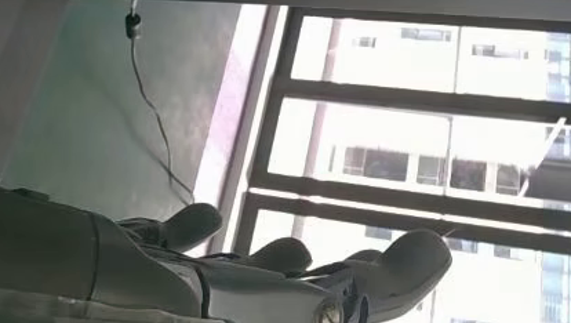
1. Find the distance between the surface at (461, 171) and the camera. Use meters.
2.63
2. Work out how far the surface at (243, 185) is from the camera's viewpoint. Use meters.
2.81
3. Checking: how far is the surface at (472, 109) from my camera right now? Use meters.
2.67
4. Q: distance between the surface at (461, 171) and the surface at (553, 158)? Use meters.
0.39
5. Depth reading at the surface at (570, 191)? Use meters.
2.49
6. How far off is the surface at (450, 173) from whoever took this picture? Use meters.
2.64
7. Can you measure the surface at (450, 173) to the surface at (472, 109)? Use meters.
0.31
